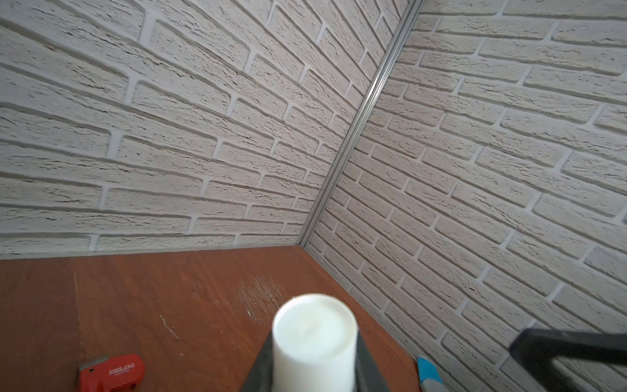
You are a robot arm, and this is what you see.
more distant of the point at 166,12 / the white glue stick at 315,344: point at 166,12
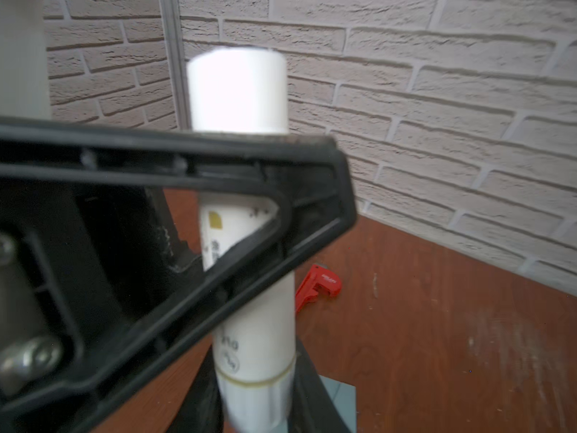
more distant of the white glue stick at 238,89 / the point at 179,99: point at 179,99
